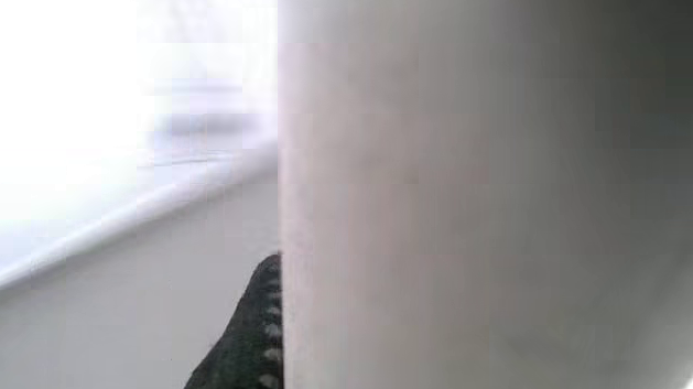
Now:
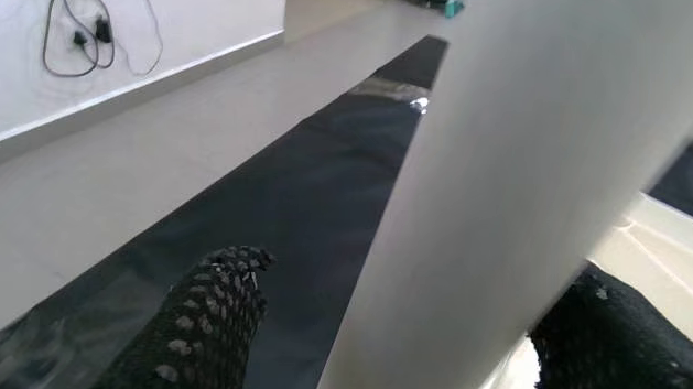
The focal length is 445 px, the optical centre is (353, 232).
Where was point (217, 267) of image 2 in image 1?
on the gripper
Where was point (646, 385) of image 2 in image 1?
on the gripper
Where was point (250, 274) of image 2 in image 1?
on the gripper
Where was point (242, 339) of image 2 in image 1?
on the gripper
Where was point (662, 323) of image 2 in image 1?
on the gripper
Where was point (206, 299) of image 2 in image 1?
on the gripper
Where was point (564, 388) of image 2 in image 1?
on the gripper
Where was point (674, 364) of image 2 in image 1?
on the gripper
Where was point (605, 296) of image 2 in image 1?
on the gripper
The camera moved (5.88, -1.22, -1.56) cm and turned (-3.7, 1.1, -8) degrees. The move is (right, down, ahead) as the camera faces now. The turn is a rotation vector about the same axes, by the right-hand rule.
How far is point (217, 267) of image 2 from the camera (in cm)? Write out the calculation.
In image 1: it moves with the camera, so can't triangulate
Depth ≈ 8.8 cm
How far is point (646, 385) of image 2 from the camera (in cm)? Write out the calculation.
In image 1: it moves with the camera, so can't triangulate
Depth ≈ 6.2 cm
